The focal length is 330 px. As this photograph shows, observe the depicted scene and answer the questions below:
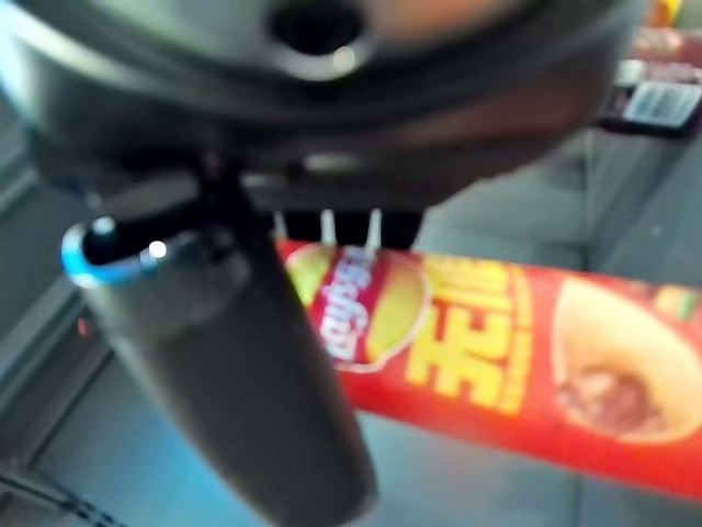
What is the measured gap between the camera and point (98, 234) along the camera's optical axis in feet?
0.173

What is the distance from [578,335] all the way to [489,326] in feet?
0.061

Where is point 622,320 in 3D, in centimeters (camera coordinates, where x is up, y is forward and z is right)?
(-1.0, 7.1, 5.9)

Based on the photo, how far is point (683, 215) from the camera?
244mm

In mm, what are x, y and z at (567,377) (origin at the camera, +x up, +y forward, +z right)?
(-22, 71, 46)

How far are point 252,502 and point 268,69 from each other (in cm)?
7.9

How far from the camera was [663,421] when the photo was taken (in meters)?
0.067

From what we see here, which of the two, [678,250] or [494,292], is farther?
[678,250]

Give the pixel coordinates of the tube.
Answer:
(495,350)

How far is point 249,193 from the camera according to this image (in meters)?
0.065

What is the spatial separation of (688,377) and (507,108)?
0.067 metres

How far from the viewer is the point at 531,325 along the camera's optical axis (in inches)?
2.93

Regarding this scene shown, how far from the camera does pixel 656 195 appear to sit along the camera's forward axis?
0.289 m

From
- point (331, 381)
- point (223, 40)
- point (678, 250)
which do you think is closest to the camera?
point (223, 40)

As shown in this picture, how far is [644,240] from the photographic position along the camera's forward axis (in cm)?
29.1

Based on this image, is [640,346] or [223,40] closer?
[223,40]

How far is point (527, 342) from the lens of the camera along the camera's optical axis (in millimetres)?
73

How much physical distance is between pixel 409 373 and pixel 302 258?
40 millimetres
